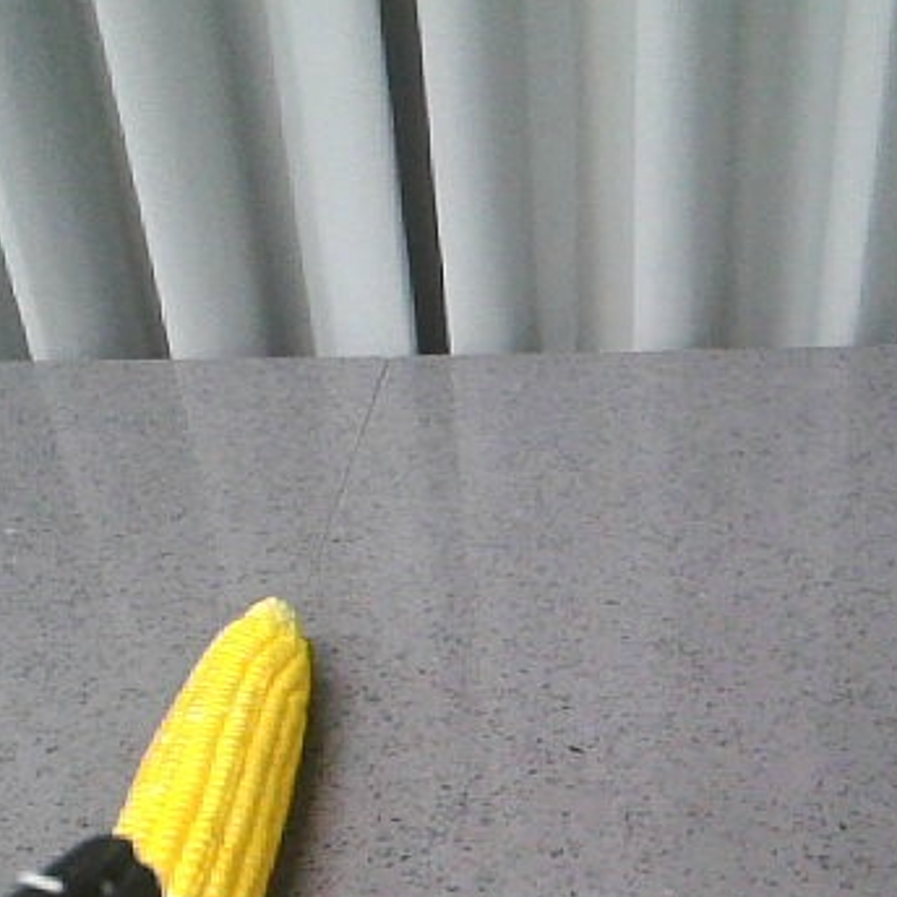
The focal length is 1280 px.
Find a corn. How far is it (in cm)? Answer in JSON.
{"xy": [207, 804], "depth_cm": 39.3}
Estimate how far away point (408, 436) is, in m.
0.70
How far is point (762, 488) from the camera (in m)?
0.64
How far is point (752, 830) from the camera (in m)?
0.44
